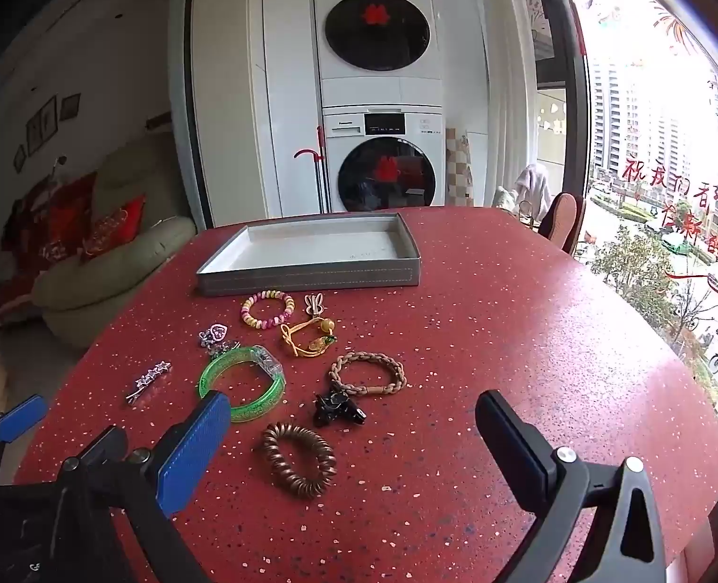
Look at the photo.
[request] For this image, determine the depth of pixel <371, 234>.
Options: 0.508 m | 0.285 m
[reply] 0.508 m
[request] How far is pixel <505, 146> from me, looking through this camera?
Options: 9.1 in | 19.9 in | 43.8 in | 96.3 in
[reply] 43.8 in
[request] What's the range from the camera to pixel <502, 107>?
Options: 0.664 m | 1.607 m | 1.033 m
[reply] 1.033 m
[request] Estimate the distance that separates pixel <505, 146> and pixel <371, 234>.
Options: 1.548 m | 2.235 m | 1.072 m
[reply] 1.072 m
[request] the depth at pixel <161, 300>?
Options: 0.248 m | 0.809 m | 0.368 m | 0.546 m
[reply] 0.368 m
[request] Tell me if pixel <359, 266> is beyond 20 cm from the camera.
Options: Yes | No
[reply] Yes
